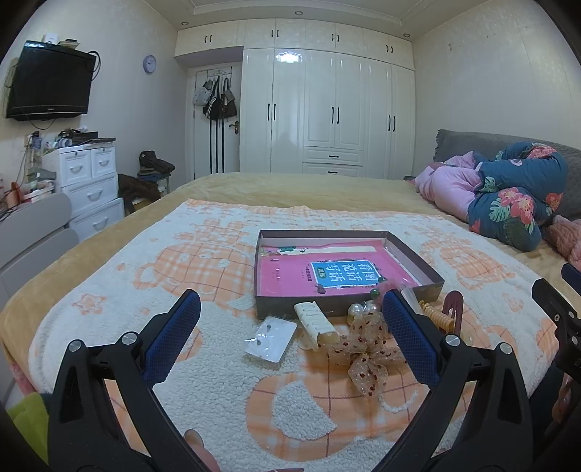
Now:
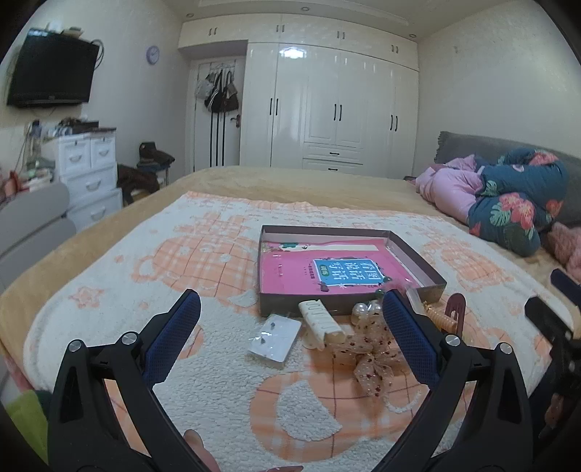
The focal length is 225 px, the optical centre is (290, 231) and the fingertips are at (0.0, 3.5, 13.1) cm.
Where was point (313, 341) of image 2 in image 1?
[309, 342]
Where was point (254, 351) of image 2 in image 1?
[249, 352]
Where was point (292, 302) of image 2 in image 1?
[288, 304]
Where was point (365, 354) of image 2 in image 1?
[360, 354]
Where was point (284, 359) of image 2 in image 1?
[279, 360]
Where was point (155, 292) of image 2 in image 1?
[156, 298]
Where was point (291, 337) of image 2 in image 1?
[287, 338]
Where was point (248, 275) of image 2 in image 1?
[247, 280]
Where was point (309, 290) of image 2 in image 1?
[306, 292]
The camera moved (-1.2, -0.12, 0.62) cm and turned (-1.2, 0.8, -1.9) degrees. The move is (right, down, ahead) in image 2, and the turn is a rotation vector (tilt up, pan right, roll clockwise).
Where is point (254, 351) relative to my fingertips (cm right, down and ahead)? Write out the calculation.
Match in image 1: (249, 352)
Lens distortion: large, but it has little effect on this depth
Without the rotation = (249, 352) rotated by (1.2, -0.8, 1.9) degrees = (242, 345)
Parallax in x = 242 - 254 = -12 px
Pixels from centre = 242 - 290 = -48 px
Depth = (focal length × move right - pixels from centre × move ahead) / parallax = (225 × (-1.2) - (-48) × 0.62) / (-12) = (-270 - (-29.76)) / (-12) = -240.24 / (-12) = 20.0 cm
Right of the camera ≈ -3.6 cm
Down from the camera ≈ 12.1 cm
Offset = (right, down, depth) - fingertips = (-3.6, 12.1, 20.0) - (0.0, 3.5, 13.1) = (-3.6, 8.6, 6.9) cm
If I closed now, would that point be between the fingertips? no
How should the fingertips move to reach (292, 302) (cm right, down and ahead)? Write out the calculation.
Match in image 1: (288, 304)
Lens distortion: small
Without the rotation = (288, 304) rotated by (1.2, -0.8, 1.9) degrees = (283, 299)
Parallax in x = 283 - 292 = -9 px, too small to triangulate
Depth ≈ 26.8 cm
Right of the camera ≈ 0.3 cm
Down from the camera ≈ 8.8 cm
Offset = (right, down, depth) - fingertips = (0.3, 8.8, 26.8) - (0.0, 3.5, 13.1) = (0.3, 5.3, 13.7) cm
If I closed now, would that point be between the fingertips? no
